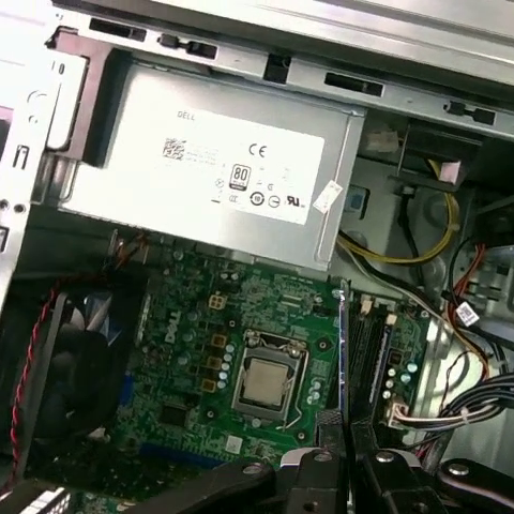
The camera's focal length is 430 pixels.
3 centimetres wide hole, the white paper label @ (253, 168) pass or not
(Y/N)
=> N
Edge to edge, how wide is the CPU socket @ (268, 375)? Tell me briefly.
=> roughly 4.5 centimetres
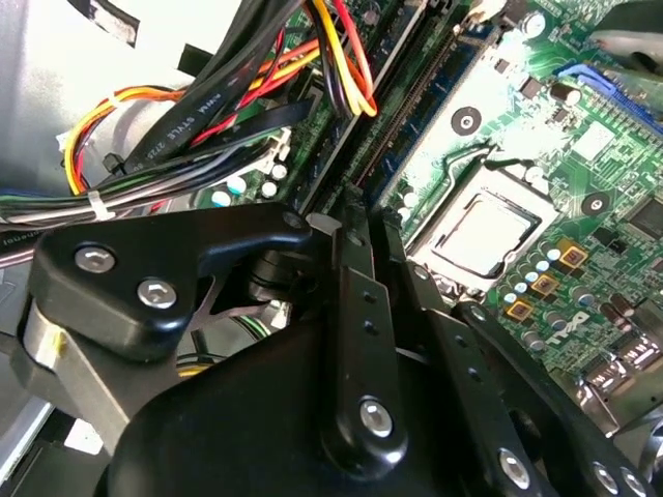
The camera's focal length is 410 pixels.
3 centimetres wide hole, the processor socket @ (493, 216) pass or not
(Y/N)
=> N
